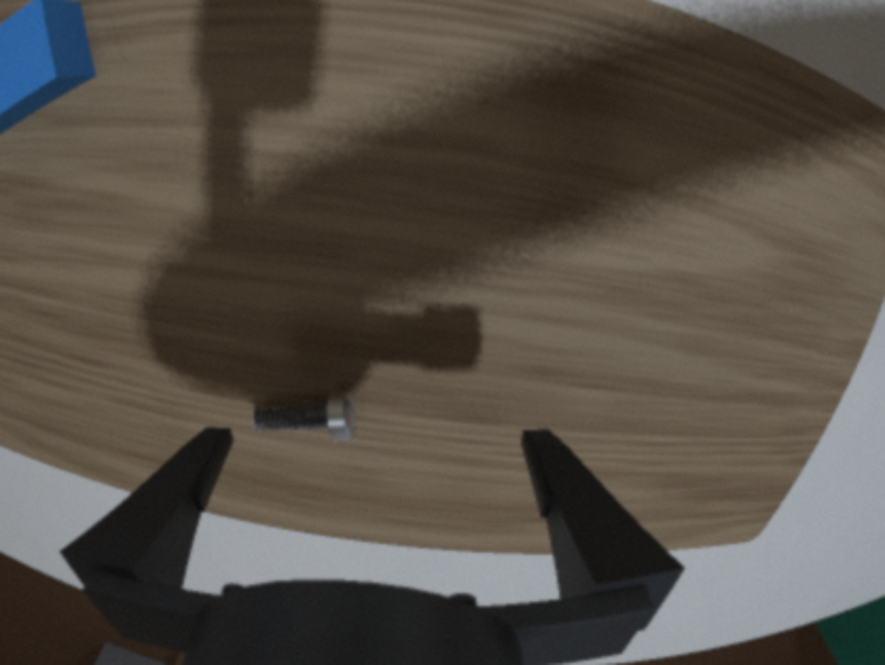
<question>teleop check: sideways distance from claw to the bolt seen at (312, 416), in inches?</question>
<answer>1.1 left</answer>
<question>teleop check: sideways distance from claw to the point at (814, 136), in inches?</question>
<answer>6.6 right</answer>
<question>teleop check: sideways distance from claw to the block seen at (13, 73), in inches?</question>
<answer>5.0 left</answer>
<question>teleop check: sideways distance from claw to the point at (202, 352), in inches?</question>
<answer>2.9 left</answer>
<question>teleop check: sideways distance from claw to the point at (612, 200), in inches?</question>
<answer>3.1 right</answer>
<question>What is the forward (approach-axis) distance from the jaw tips to the point at (202, 352), in inches? Just the number.</question>
<answer>2.3</answer>
<question>From the fingertips, how far forward (along the gripper axis) is the bolt seen at (312, 416), in inches? Just the number.</question>
<answer>1.7</answer>
